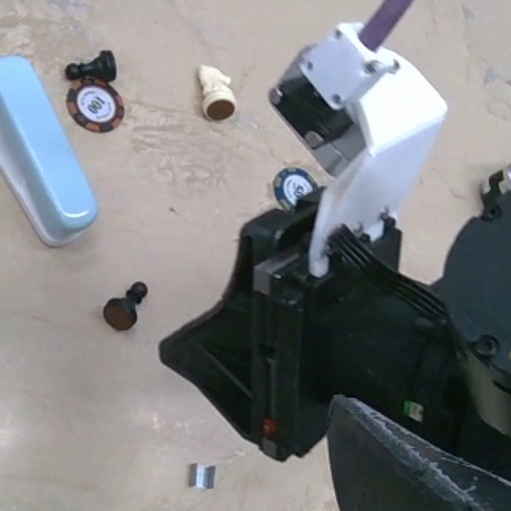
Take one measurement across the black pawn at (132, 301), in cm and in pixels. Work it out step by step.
Physical size ~ 3.4 cm
Opposite edges: (109, 325), (147, 287)
Apparent size = sqrt((147 - 109)**2 + (325 - 287)**2) = 54 px
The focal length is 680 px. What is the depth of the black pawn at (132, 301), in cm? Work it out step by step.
Depth = focal length * physical size / apparent size = 680 * 3.4 / 54 = 42.8 cm
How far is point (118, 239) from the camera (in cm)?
43.2
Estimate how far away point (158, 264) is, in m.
0.44
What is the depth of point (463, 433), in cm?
21.4
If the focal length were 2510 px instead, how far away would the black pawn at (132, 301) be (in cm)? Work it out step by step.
Depth = focal length * physical size / apparent size = 2510 * 3.4 / 54 = 158.0 cm
